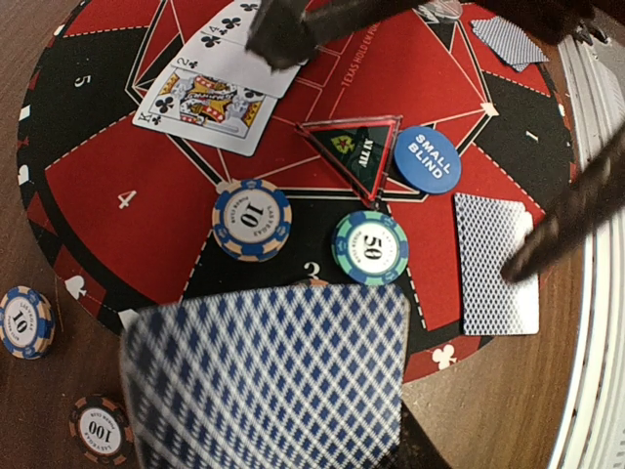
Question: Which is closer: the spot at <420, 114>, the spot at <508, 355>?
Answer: spot at <508, 355>

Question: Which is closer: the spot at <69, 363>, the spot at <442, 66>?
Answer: spot at <69, 363>

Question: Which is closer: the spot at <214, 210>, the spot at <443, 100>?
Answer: spot at <214, 210>

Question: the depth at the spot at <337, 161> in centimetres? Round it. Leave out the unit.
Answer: 19

